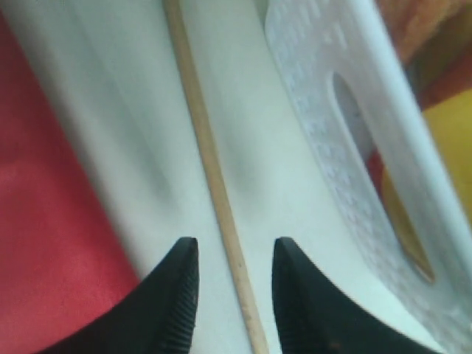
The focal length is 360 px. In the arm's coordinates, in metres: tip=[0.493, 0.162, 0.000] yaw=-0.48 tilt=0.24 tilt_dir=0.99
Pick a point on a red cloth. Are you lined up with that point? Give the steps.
Red cloth: at (66, 271)
Where the gripper would land: (236, 243)
Gap right in the picture ≈ -0.060 m
Gap up in the picture ≈ -0.006 m
Picture right, in the arm's axes = (cos(yaw), sin(yaw)) = (cos(-0.48), sin(-0.48)) = (0.887, -0.462)
Picture up, in the arm's axes = (-sin(yaw), cos(yaw)) = (0.462, 0.887)
Move = gap right × picture right + gap up × picture up = -0.060 × (0.887, -0.462) + (-0.006) × (0.462, 0.887) = (-0.056, 0.022) m
New position = tip + move = (0.493, 0.162) + (-0.056, 0.022) = (0.437, 0.184) m
Length of the move = √((-0.056)² + 0.022²) = 0.060 m
Lined up (within 0.02 m)? 0.060 ≥ 0.02, so no
